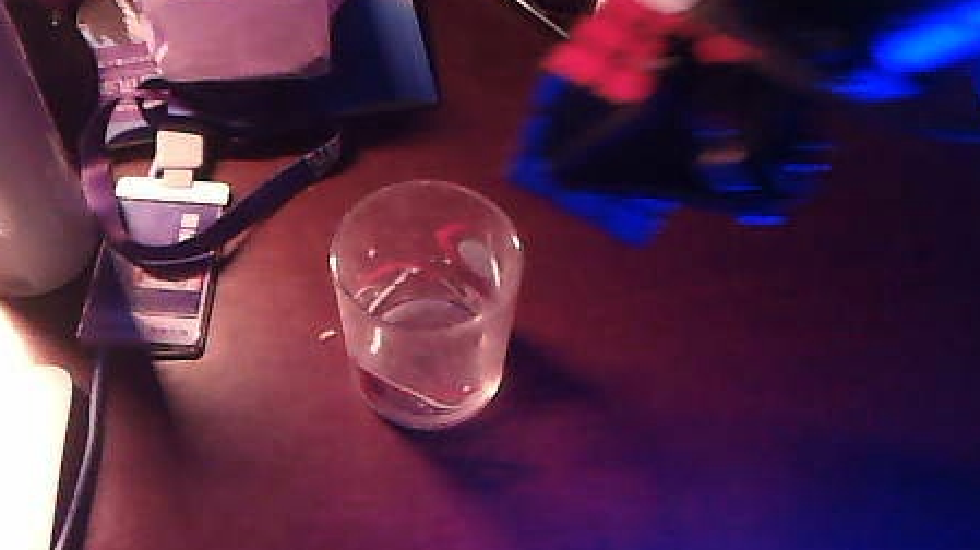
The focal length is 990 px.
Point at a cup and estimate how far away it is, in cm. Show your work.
Location: (424, 254)
Edges: (426, 182), (426, 428)
Apparent span = 428 - 182 = 246 px
Physical span ≈ 11.5 cm
Depth = focal length · physical span / apparent span = 990 · 11.5 / 246 = 46.3 cm
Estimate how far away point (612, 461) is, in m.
0.449
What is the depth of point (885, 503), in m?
0.436
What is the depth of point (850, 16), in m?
0.288
